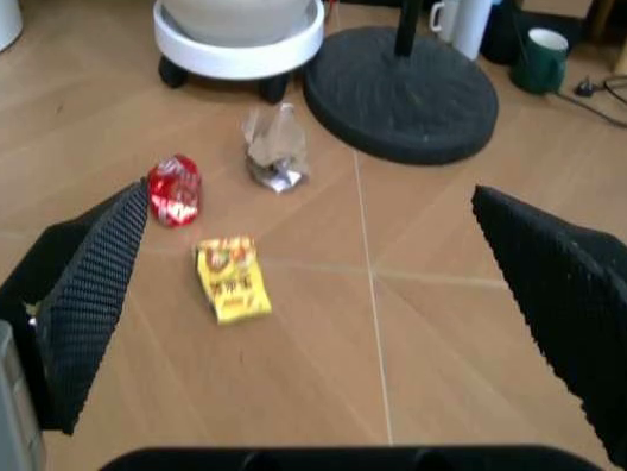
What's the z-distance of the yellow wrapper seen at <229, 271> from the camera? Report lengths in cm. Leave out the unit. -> 54.6
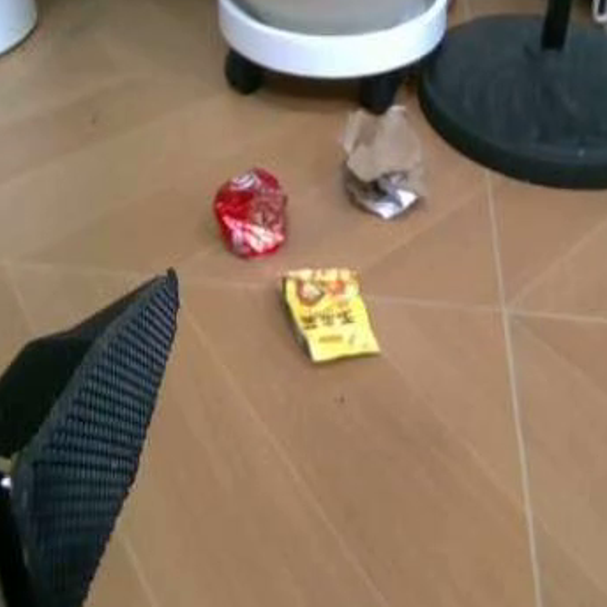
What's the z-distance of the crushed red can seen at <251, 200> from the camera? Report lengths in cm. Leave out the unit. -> 69.9
